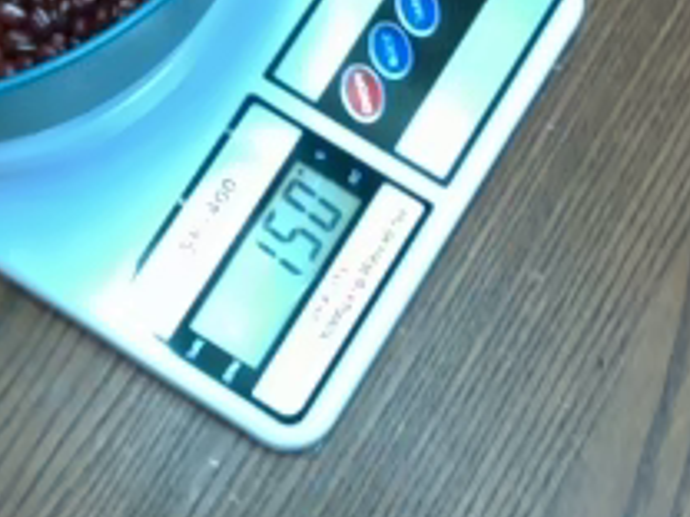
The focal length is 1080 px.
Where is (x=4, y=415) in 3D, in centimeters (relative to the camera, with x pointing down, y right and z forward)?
(4.2, -9.1, 27.7)

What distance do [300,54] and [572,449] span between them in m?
0.123

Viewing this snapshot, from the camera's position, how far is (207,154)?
27.7 centimetres

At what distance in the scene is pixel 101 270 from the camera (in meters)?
0.271

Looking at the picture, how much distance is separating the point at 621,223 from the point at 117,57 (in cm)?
15.1

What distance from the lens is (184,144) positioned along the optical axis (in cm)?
27.7

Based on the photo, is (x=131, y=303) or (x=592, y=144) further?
(x=592, y=144)

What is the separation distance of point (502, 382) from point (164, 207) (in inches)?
3.86

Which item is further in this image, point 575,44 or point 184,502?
point 575,44

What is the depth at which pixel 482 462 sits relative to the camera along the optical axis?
0.918 feet

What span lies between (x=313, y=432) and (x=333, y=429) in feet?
0.048

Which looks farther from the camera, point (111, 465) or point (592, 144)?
point (592, 144)

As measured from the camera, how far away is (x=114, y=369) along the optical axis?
28.2 cm

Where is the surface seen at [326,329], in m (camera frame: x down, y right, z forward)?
(0.018, -0.006, 0.272)

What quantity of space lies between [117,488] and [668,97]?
18.2cm

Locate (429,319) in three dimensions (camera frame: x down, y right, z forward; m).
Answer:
(0.016, 0.021, 0.289)

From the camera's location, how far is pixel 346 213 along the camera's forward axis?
0.279 meters

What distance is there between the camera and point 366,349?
0.272 metres

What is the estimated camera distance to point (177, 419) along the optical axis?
279 millimetres

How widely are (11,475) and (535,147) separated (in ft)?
0.544

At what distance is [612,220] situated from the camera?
0.298m
